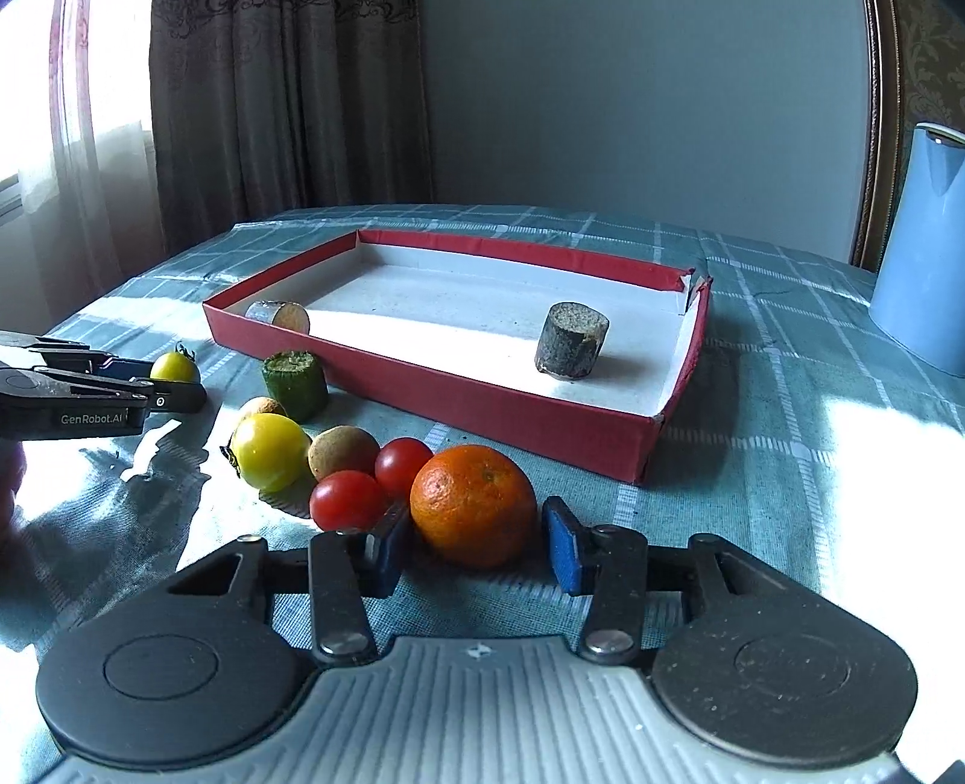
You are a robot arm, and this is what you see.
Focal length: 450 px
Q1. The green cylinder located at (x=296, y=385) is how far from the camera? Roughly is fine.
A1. 22 cm

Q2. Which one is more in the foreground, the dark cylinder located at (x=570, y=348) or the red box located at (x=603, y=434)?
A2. The red box

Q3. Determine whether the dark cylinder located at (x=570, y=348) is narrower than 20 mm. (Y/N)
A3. N

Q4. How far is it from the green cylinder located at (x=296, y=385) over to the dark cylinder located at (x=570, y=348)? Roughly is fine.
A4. 14 cm

